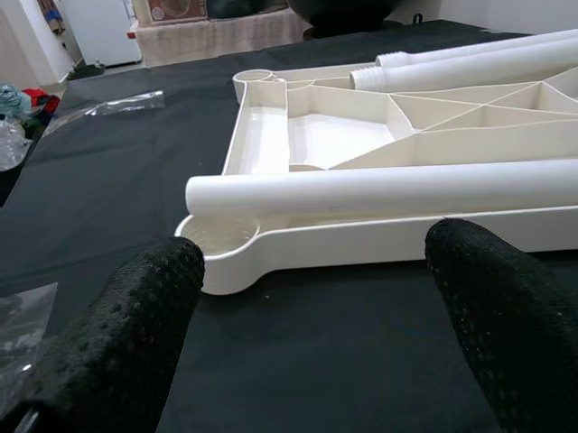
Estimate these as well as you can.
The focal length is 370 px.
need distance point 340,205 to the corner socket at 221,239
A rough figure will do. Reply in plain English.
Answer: About 77 millimetres, straight-line.
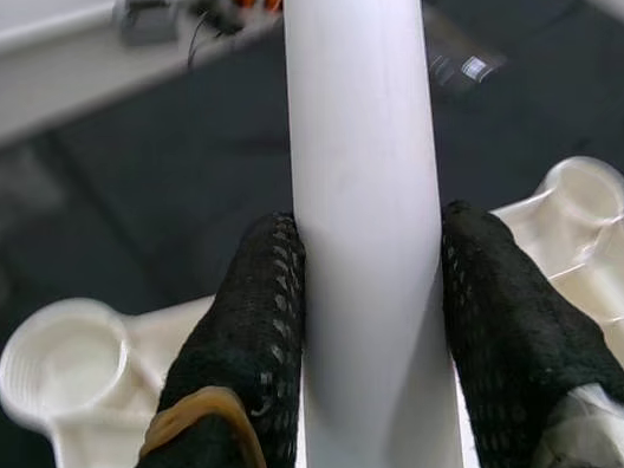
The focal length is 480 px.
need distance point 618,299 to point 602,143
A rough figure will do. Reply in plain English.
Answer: About 140 millimetres, straight-line.
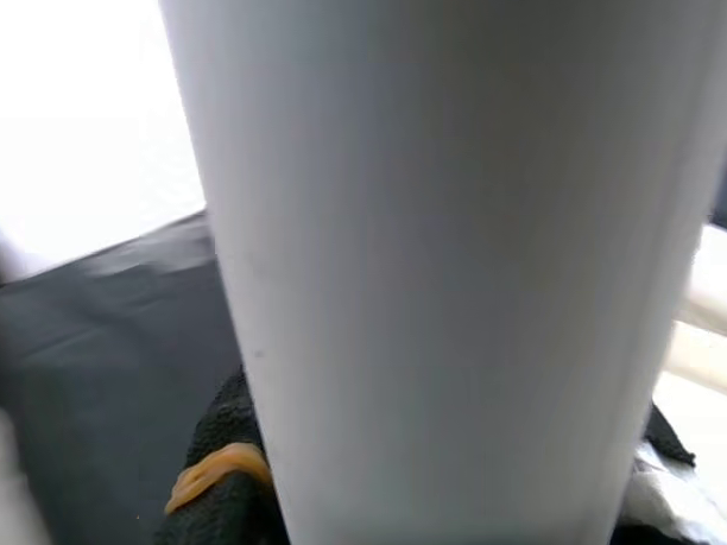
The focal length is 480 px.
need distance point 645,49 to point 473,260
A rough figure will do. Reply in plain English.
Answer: About 22 millimetres, straight-line.
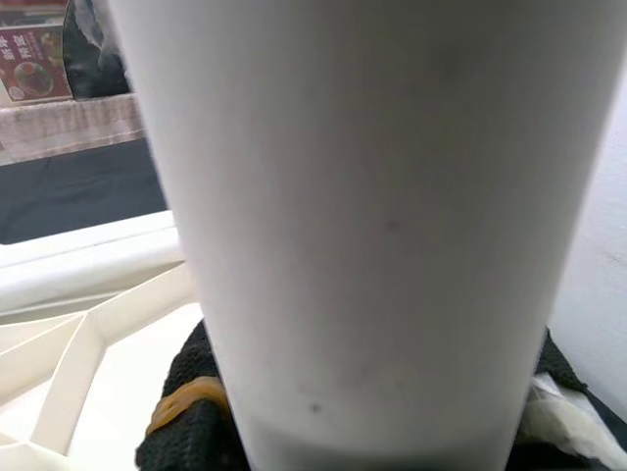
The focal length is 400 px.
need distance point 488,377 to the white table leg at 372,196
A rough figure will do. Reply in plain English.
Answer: About 34 millimetres, straight-line.
